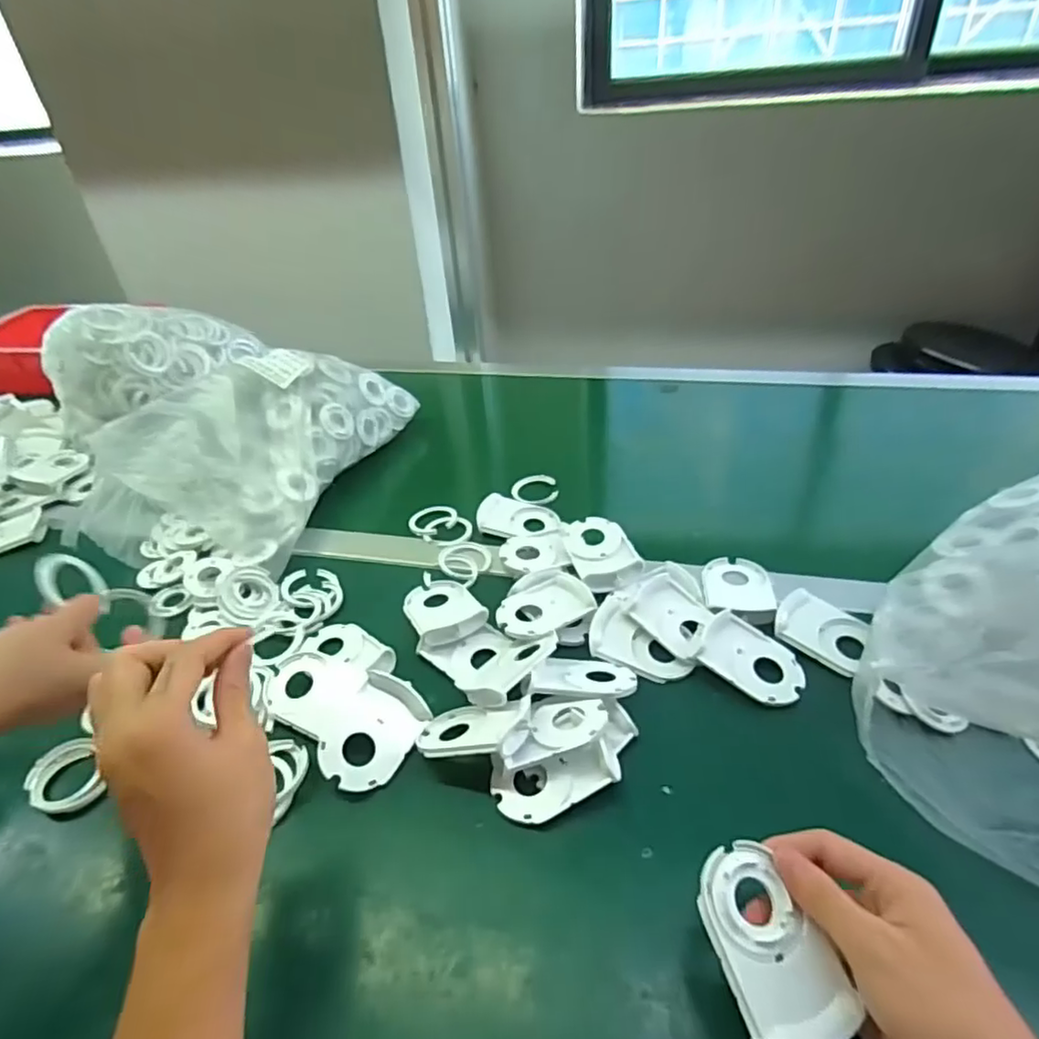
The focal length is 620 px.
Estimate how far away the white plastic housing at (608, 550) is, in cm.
58.3
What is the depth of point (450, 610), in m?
0.535
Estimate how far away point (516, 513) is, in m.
0.637
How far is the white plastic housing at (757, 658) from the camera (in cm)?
47.3
